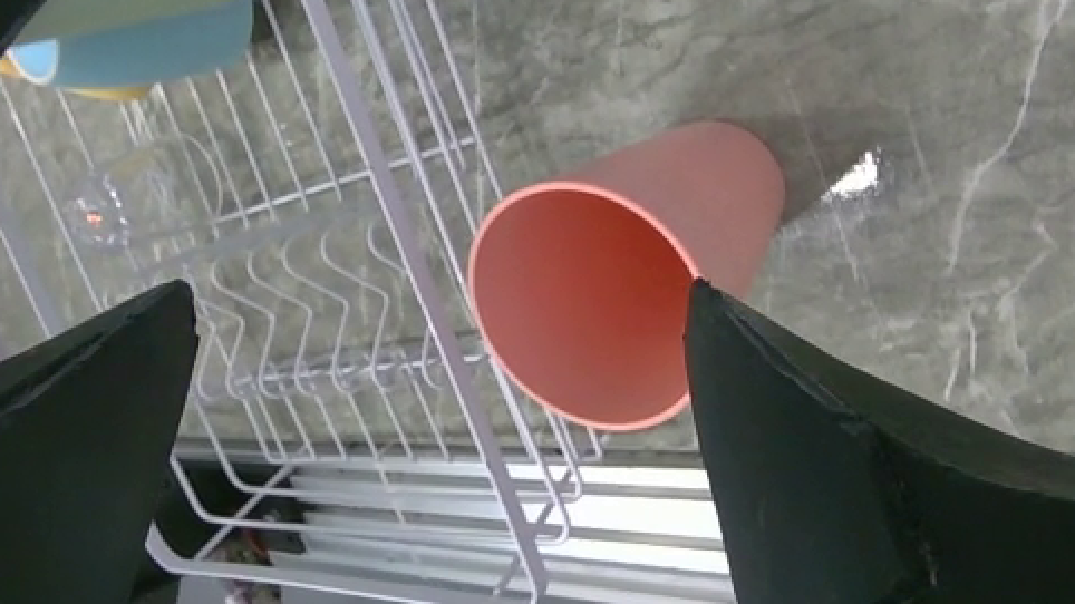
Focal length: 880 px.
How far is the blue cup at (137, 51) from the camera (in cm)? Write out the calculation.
Real size ≈ 10.9 cm
Edges: (33, 81), (250, 20)
Apparent size = √((250 − 33)² + (81 − 20)²) = 225 px
Depth = focal length × real size / apparent size = 880 × 10.9 / 225 = 42.6 cm
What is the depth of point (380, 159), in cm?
34.5
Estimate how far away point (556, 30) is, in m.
0.40
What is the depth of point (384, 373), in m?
0.54
